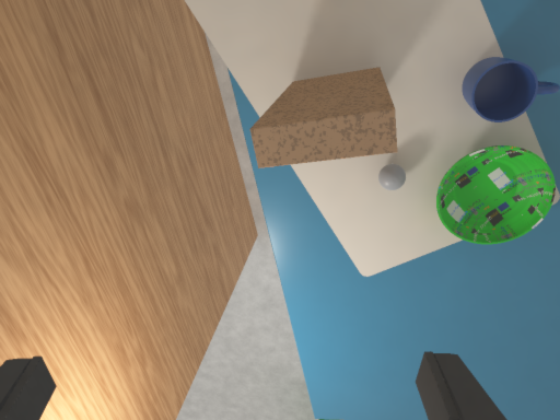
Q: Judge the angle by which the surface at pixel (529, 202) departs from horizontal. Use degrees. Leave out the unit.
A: 43
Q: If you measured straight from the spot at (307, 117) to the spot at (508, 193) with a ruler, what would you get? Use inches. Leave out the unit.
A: 16
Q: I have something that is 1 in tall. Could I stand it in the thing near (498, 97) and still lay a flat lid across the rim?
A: Yes
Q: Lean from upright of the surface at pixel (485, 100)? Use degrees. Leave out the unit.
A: 90
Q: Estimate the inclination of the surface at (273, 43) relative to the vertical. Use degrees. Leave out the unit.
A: 90
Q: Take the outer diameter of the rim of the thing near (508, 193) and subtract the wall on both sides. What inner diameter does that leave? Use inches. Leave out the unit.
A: 6
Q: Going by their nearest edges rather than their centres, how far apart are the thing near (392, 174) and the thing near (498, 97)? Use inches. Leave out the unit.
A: 5
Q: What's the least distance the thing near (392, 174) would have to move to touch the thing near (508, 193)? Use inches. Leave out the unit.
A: 2
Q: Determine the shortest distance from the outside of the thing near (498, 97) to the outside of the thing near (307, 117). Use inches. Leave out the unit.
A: 4
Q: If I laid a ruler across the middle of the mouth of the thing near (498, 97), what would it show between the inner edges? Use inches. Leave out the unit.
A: 3
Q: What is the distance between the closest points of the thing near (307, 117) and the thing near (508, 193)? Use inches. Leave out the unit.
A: 5
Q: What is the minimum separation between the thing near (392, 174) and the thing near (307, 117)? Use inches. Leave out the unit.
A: 4
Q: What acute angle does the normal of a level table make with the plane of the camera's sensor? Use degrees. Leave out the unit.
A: 61
